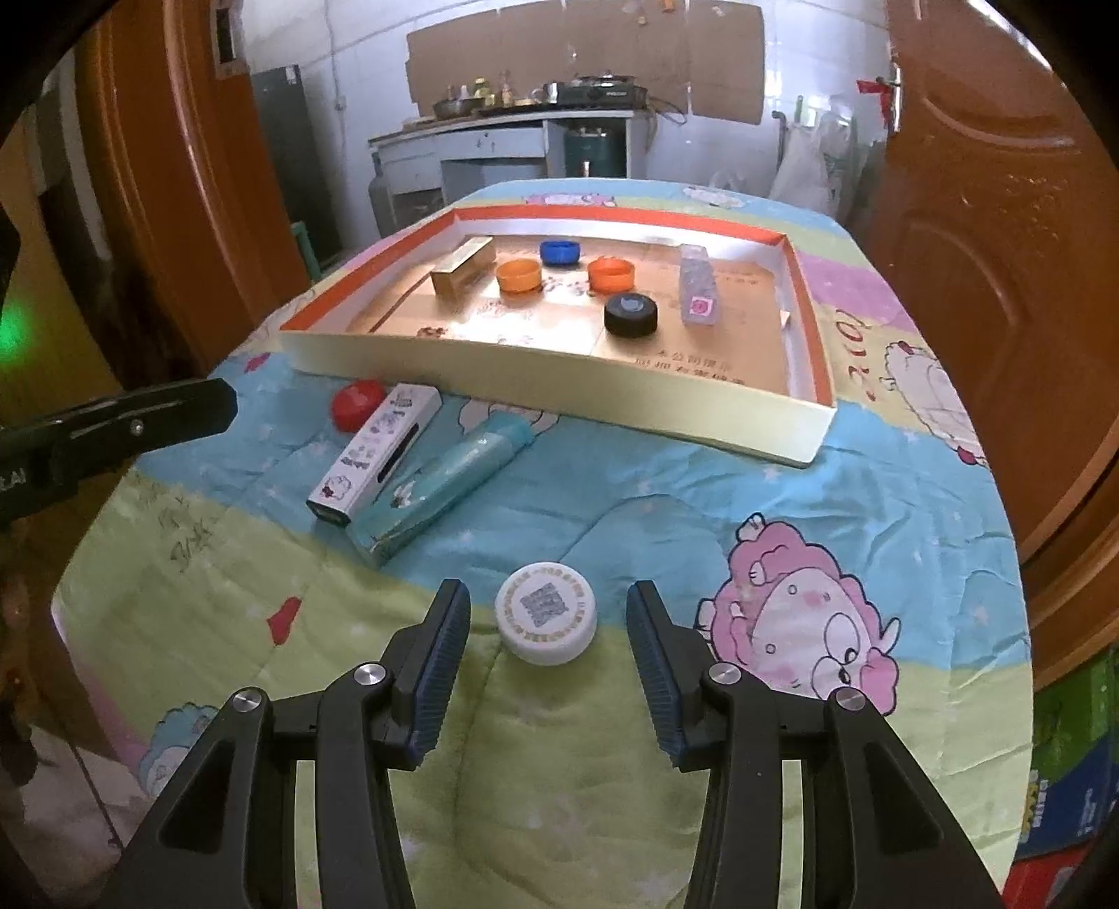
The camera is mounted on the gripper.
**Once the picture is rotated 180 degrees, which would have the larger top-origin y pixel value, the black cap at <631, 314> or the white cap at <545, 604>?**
The black cap.

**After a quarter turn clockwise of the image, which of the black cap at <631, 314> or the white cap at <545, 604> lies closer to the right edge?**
The black cap.

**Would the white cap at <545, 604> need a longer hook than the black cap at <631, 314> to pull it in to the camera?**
No.

